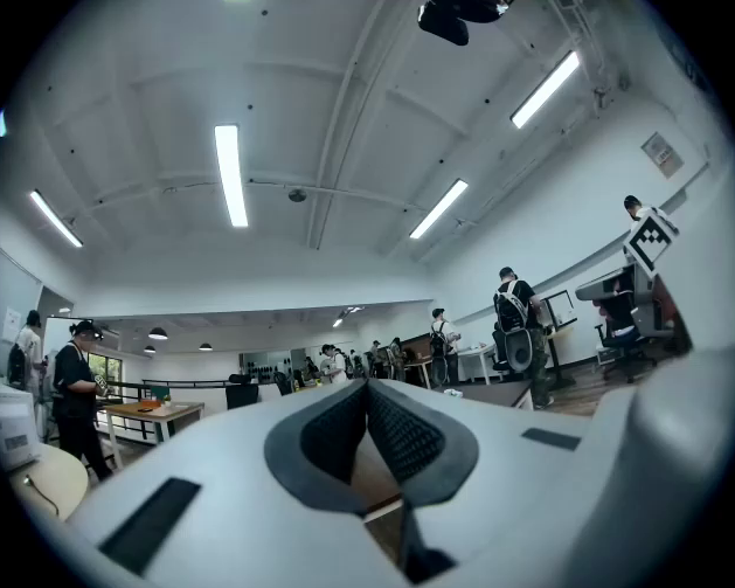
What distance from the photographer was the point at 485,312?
326.5 cm

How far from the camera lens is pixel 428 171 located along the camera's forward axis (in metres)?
2.31

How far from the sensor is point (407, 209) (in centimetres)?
303.1

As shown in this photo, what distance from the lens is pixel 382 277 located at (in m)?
3.82

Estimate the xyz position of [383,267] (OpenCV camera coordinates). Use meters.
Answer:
(0.369, -0.607, 3.941)

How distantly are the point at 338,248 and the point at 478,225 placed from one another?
9.673ft

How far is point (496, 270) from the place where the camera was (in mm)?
2927

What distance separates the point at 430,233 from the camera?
142.57 inches

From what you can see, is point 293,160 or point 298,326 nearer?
point 293,160

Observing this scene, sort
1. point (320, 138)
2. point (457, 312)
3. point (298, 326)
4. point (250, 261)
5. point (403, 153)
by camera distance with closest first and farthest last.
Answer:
point (320, 138) < point (403, 153) < point (250, 261) < point (457, 312) < point (298, 326)

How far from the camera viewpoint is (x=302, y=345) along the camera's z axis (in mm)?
5587

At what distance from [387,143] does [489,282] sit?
298.1cm

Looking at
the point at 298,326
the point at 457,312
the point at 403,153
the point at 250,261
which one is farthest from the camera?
the point at 298,326

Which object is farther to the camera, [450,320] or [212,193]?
[450,320]

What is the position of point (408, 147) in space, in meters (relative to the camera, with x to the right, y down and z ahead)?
(0.553, -1.960, 1.944)

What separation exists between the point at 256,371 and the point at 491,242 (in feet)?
23.42

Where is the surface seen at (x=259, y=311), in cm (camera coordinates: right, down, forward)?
(-175.7, 28.8, 262.4)

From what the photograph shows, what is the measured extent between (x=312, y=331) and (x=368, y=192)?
4.75 m

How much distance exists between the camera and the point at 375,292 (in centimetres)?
360.6

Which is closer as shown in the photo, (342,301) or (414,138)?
(414,138)

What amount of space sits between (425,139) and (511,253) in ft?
7.71

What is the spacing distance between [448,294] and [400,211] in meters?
2.21

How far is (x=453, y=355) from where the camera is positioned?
2.99 m
